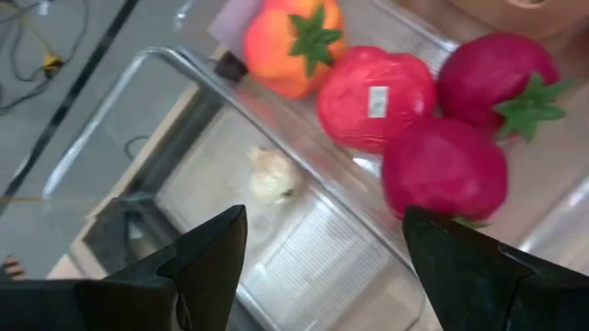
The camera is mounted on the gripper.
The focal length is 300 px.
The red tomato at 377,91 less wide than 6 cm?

nope

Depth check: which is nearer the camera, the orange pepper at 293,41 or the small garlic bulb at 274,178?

orange pepper

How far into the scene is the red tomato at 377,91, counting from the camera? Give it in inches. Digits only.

7.4

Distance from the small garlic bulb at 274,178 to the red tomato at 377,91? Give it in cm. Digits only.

10.0

